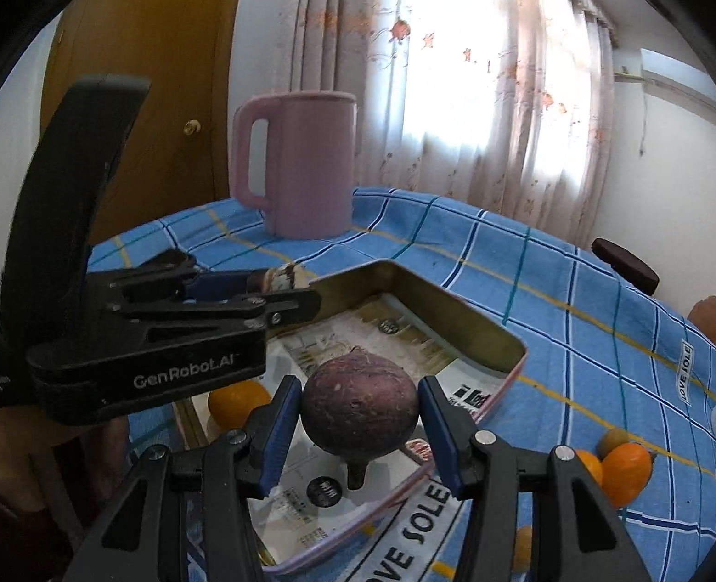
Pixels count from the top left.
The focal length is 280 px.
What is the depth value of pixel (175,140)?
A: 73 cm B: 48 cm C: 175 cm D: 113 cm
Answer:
A
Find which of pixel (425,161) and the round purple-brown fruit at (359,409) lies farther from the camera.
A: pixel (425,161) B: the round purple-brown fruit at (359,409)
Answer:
A
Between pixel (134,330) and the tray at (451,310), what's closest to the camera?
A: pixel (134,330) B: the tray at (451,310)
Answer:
A
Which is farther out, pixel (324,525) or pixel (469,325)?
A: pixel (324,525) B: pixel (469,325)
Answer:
B
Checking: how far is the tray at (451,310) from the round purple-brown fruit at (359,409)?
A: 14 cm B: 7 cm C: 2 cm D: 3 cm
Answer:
A
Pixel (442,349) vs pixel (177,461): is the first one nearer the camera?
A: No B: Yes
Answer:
A
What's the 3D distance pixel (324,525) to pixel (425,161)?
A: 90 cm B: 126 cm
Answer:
B
